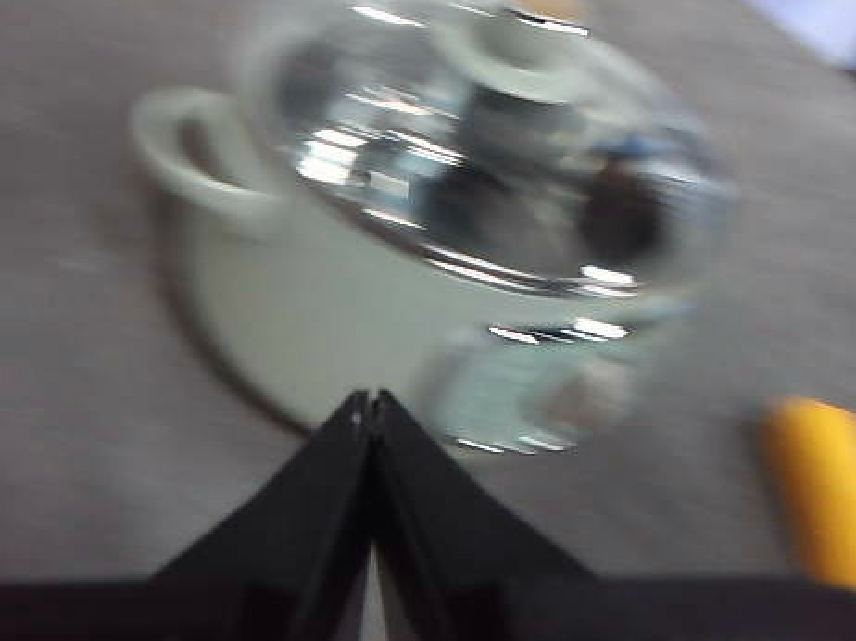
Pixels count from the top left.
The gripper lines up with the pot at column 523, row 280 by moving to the right.
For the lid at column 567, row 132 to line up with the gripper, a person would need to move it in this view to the left.
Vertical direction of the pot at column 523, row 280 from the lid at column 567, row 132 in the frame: down
